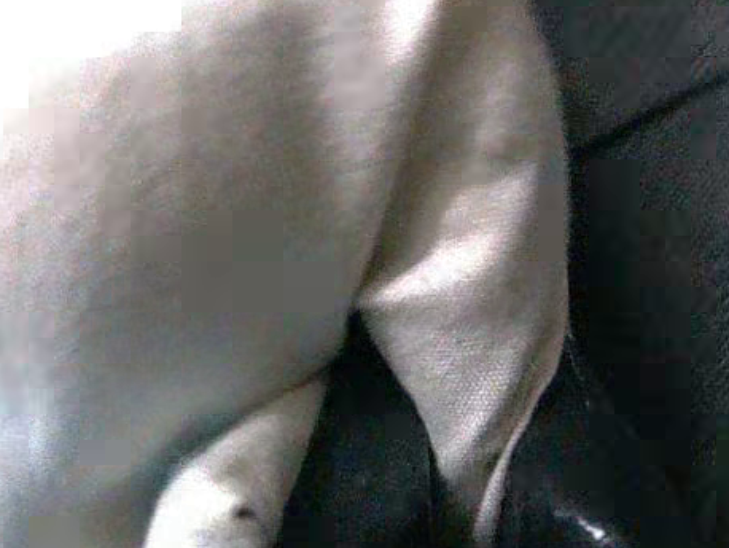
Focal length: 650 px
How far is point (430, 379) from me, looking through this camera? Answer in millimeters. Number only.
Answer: 63
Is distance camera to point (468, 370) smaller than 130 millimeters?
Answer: yes
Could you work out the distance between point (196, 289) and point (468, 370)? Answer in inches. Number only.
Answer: 1.0
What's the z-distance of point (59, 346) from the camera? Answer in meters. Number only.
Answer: 0.057
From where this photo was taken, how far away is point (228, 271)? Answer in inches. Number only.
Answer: 2.3
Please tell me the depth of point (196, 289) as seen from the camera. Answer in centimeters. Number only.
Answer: 5.7
